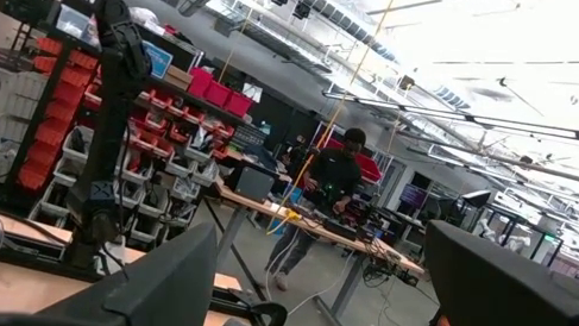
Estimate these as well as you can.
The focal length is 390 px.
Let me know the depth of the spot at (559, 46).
About 3.513 m.

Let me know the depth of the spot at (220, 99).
About 2.288 m.

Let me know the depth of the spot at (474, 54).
About 4.263 m.

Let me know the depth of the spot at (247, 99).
About 2.365 m.

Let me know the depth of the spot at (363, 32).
About 4.400 m.

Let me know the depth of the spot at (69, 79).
About 2.270 m.

